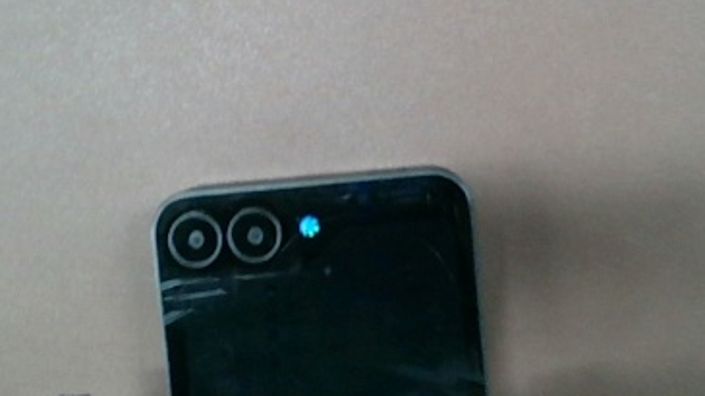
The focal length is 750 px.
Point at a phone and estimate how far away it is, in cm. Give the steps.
Position in the image: (319, 304)
Edges: (168, 371), (481, 344)
Size in the image = √((481 − 168)² + (371 − 344)²) = 314 px
Physical size ≈ 7.1 cm
Distance = focal length × physical size / size in the image = 750 × 7.1 / 314 = 17.0 cm
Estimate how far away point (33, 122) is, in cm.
18.1
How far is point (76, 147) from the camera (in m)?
0.181
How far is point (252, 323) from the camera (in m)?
0.168
